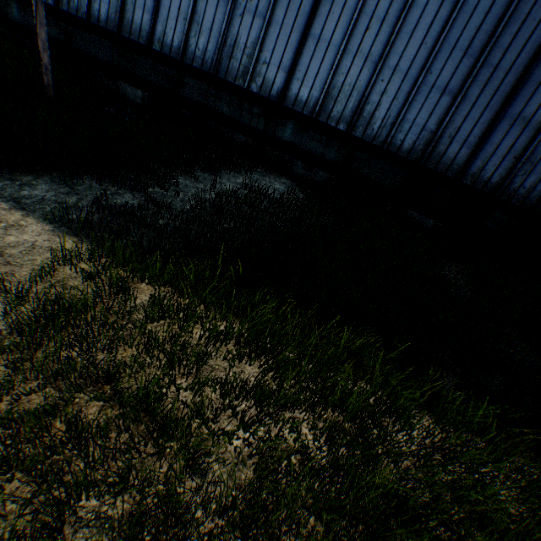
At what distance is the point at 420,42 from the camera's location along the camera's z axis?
9.00 meters

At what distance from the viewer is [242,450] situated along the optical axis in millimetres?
2553

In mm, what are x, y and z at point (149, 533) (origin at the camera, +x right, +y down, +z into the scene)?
(-865, 1878, 1930)

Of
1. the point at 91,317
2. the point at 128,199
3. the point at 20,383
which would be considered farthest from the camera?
the point at 128,199

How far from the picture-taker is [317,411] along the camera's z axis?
10.5ft

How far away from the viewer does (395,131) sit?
389 inches

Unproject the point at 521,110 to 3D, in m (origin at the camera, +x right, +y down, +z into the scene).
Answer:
(8.32, -5.30, 8.95)

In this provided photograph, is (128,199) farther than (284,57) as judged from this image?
No

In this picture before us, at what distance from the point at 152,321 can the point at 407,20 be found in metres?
12.0

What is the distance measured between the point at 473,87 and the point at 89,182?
11926mm

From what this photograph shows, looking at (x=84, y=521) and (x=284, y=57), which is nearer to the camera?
(x=84, y=521)

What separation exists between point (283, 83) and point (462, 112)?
640 centimetres

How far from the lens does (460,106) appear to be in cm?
927

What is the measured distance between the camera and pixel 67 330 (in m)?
2.80

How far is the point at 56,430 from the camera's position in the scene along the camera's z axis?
87.5 inches

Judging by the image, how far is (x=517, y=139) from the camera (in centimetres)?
920

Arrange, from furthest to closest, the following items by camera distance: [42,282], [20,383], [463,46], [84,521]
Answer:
1. [463,46]
2. [42,282]
3. [20,383]
4. [84,521]

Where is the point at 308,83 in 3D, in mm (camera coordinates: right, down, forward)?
(1424, -6933, 10016)

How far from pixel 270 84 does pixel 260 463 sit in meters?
11.8

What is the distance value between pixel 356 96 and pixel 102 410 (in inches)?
454

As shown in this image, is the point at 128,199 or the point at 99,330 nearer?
the point at 99,330

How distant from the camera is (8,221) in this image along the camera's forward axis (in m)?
4.10

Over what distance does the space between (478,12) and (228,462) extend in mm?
13454
